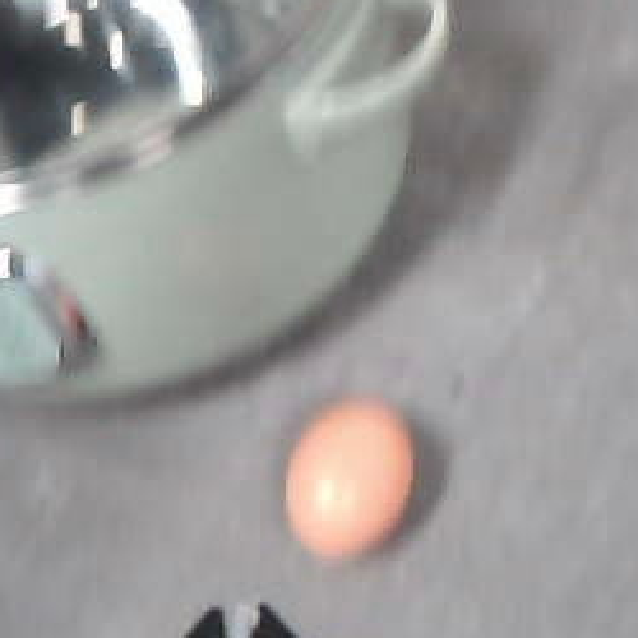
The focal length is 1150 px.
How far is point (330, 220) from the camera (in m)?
0.419
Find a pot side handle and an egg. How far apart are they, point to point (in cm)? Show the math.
Pot side handle: at (325, 111), depth ≈ 36.7 cm
Egg: at (353, 463), depth ≈ 39.3 cm
Offset in the image plane ≈ 11.4 cm
Depth offset = 39.3 − 36.7 = 2.6 cm
Straight-line distance = √(offset in the image plane² + depth offset²) = √(11.4² + 2.6²) = 11.7 cm
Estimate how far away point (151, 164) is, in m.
0.356
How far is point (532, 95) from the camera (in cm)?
50.5
